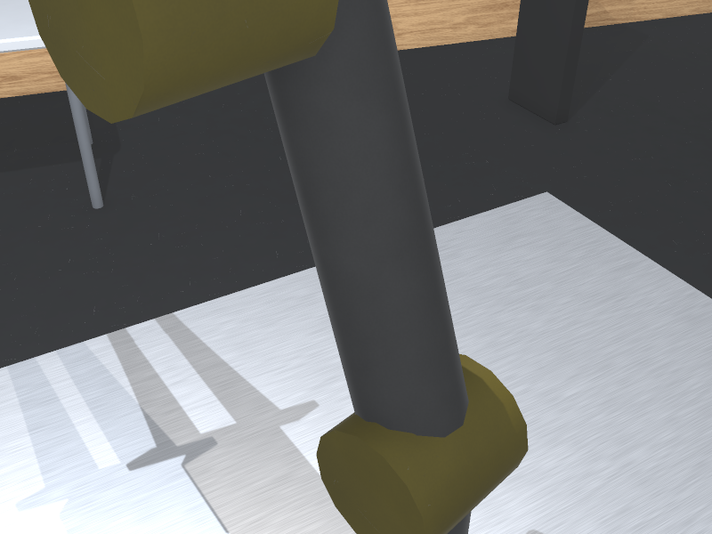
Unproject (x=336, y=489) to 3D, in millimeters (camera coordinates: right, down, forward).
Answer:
(-8, 97, 339)

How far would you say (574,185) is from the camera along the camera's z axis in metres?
2.15

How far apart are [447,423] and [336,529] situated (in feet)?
0.68

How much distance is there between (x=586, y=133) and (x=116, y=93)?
2352mm

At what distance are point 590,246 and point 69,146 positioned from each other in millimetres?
1932

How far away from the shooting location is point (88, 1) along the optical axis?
0.671 feet

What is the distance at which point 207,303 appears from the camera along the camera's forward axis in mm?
670

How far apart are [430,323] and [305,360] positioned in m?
0.33

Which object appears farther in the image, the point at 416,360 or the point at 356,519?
the point at 356,519

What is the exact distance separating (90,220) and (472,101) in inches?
51.26

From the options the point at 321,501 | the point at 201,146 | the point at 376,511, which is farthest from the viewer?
the point at 201,146

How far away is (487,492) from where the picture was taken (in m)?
0.33

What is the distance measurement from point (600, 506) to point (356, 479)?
24.7 centimetres

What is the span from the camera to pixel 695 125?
2.46m

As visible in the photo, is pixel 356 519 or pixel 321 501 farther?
pixel 321 501

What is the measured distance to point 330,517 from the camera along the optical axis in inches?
19.45

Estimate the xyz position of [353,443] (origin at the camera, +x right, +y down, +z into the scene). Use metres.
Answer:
(-0.001, 0.070, 0.312)

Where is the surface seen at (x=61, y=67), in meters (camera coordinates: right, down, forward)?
(-0.088, -0.059, 0.233)

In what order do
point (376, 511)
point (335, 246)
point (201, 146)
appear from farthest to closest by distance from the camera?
point (201, 146)
point (376, 511)
point (335, 246)

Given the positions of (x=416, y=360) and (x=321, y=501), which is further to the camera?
(x=321, y=501)

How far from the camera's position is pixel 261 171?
2.20 m

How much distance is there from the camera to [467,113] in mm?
2524

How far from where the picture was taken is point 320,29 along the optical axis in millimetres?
238
